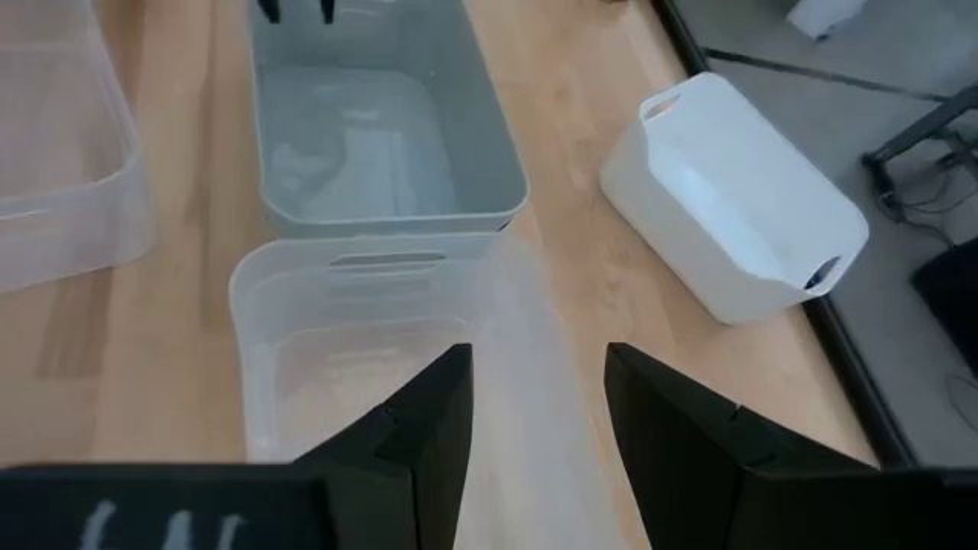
How far forward of the tool tip is the white basket located at (x=752, y=226), along the tool axis?
a. 36.5 cm
b. 22.6 cm
-> a
How much left-right adjustment before the fingers are lined up with the white basket located at (x=752, y=226)?
a. 23.8 cm to the left
b. 23.8 cm to the right
-> b
